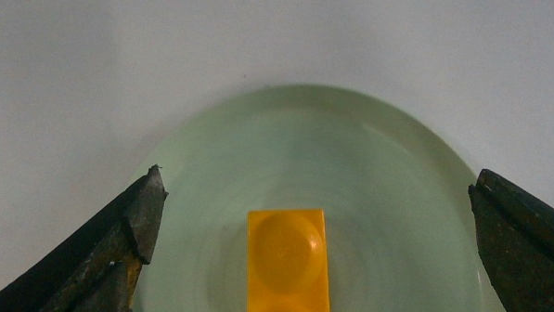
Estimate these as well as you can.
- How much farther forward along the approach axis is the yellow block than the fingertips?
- 0.012 m.
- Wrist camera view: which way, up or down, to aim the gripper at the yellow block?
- Down.
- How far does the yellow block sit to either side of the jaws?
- Left: 0.006 m.
